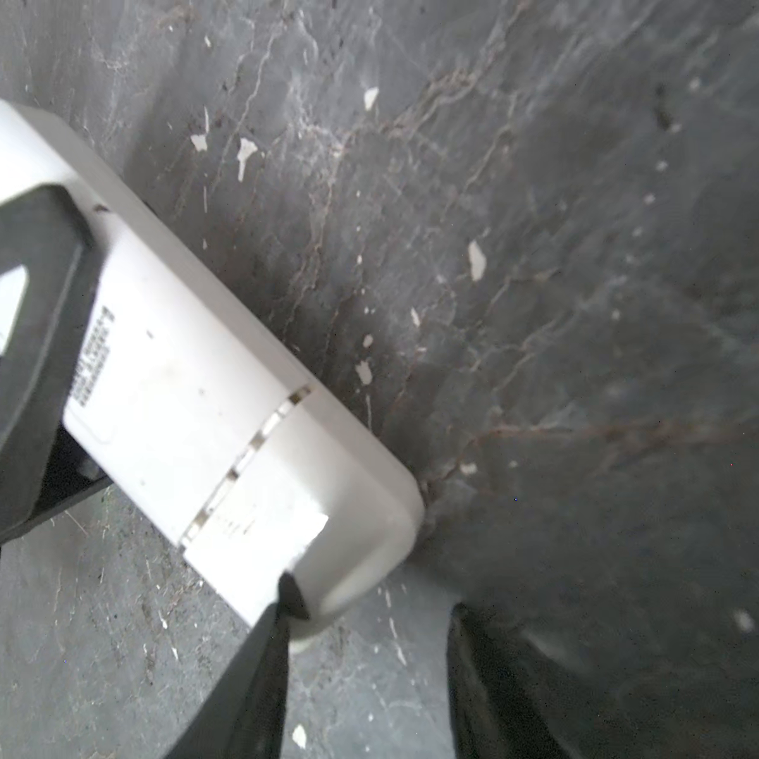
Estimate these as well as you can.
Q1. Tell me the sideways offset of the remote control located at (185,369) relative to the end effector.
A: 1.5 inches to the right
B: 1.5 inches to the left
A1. B

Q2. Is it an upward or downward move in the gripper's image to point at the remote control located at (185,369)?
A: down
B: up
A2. B

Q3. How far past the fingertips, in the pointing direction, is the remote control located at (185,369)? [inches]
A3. 0.7 inches.

